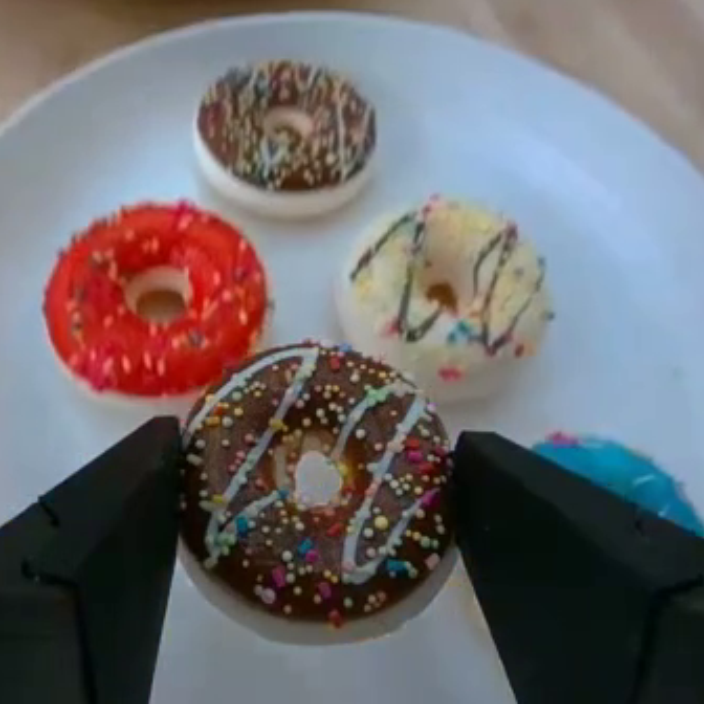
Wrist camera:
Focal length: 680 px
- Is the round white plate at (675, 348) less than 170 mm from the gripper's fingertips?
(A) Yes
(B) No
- (A)
